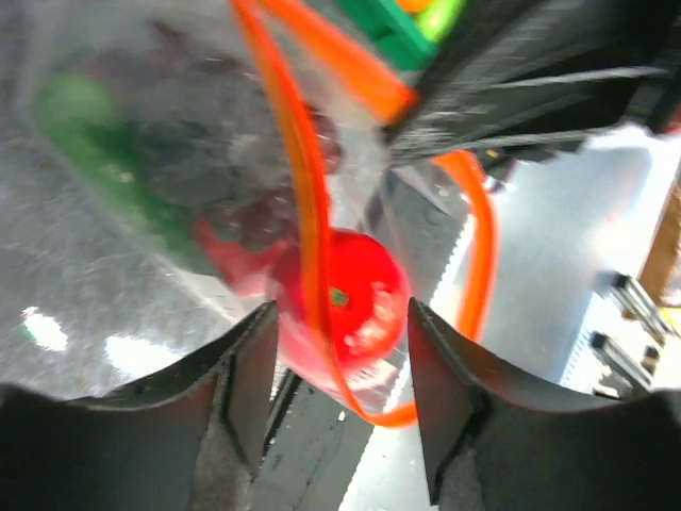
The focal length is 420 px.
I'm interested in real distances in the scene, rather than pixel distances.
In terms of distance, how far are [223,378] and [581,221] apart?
0.677 metres

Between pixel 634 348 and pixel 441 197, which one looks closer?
pixel 441 197

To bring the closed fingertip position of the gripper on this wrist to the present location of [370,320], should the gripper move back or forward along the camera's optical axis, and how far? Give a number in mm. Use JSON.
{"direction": "forward", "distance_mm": 45}

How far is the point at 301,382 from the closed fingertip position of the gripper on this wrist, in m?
0.268

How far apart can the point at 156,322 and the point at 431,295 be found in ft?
0.940

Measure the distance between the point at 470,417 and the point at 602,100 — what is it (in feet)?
0.399

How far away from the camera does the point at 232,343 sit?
10.3cm

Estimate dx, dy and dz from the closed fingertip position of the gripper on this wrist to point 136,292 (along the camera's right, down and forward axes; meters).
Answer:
(-0.151, 0.007, 0.153)

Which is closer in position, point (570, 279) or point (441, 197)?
point (441, 197)

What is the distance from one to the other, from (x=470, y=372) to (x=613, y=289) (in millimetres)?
763

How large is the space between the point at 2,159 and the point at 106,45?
96mm

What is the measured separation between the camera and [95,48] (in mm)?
266

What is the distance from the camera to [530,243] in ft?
1.869

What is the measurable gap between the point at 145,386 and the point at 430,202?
0.405 metres

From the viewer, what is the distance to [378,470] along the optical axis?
466 millimetres

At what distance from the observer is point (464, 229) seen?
1.599ft

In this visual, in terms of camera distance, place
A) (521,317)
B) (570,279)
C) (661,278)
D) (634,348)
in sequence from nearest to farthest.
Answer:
1. (521,317)
2. (570,279)
3. (634,348)
4. (661,278)

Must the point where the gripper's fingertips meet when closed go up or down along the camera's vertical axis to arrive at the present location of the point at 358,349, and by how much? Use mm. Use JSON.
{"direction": "down", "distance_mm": 24}

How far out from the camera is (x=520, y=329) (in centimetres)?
58.6

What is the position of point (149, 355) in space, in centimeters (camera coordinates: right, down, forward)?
(-14.8, 7.4, 31.3)

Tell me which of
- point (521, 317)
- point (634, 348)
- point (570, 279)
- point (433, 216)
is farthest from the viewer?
point (634, 348)

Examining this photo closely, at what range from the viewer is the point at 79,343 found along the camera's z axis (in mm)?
286

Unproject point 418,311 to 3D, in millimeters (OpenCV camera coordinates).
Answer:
(23, 18, 135)

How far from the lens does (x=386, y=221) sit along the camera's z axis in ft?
1.387

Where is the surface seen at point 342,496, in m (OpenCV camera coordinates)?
(-0.005, 0.253, 0.438)

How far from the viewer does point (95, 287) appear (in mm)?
286

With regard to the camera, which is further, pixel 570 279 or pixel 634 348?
pixel 634 348
